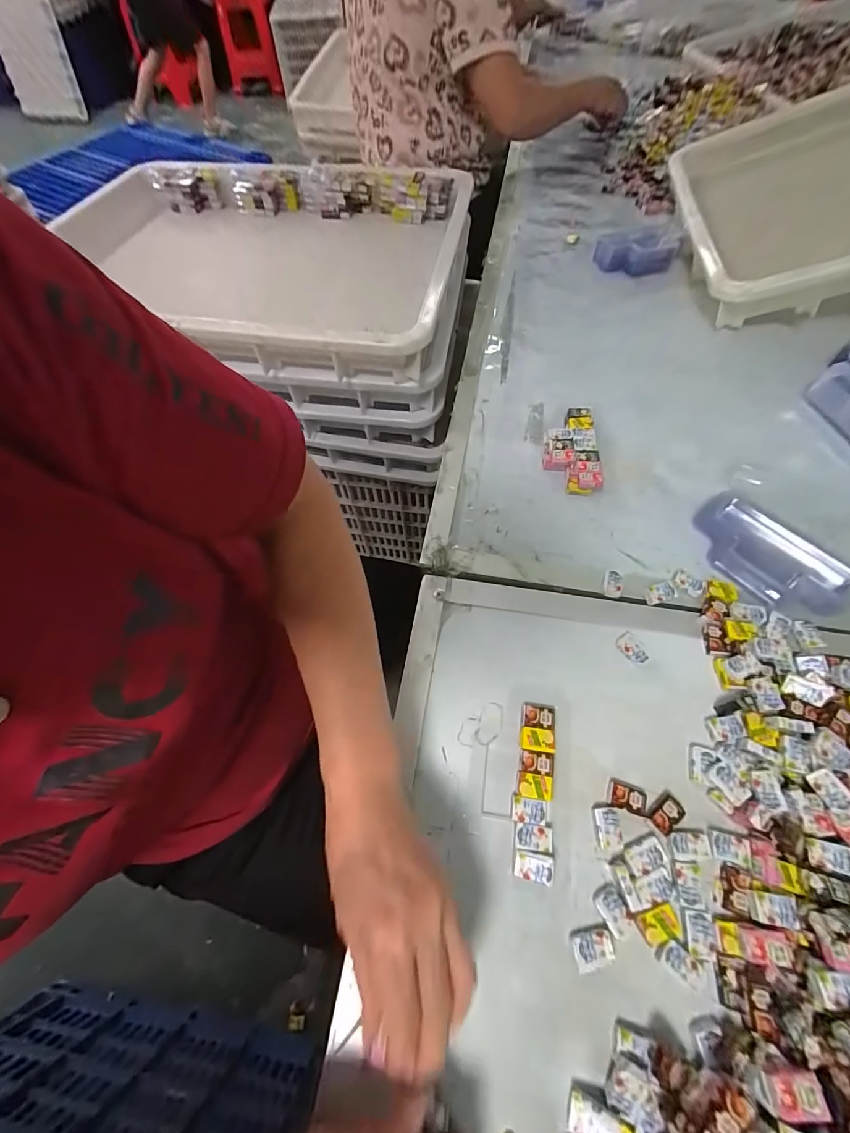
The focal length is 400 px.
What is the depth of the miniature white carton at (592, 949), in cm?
26.5
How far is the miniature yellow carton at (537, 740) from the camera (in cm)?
32.3
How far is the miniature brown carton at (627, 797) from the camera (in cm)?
30.3
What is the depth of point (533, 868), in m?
0.275
